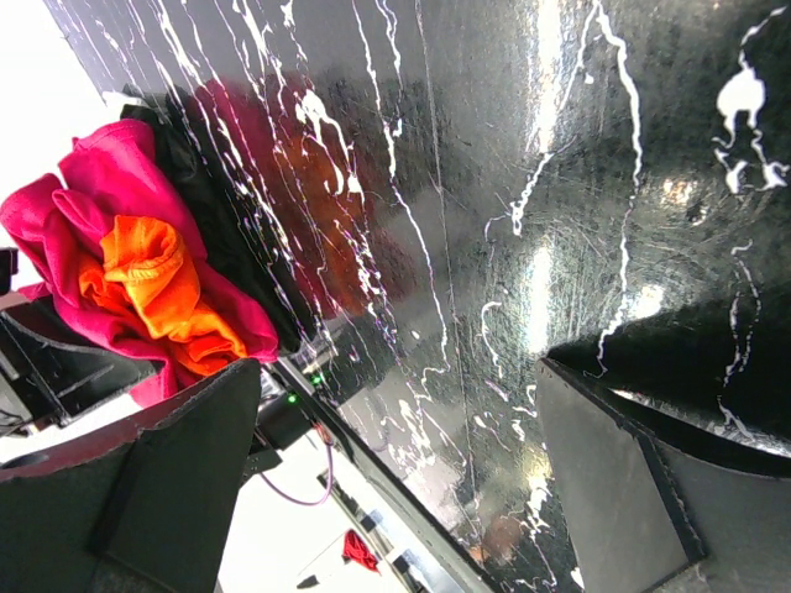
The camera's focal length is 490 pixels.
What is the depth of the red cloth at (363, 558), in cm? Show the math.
True span ≈ 23.2 cm
Edges: (345, 540), (376, 571)
Span in pixels = √((376 − 345)² + (571 − 540)²) = 44 px
Distance = focal length × true span / span in pixels = 490 × 23.2 / 44 = 258.4 cm
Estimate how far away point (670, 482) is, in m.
0.074
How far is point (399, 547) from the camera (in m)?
0.901
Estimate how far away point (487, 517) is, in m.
0.304
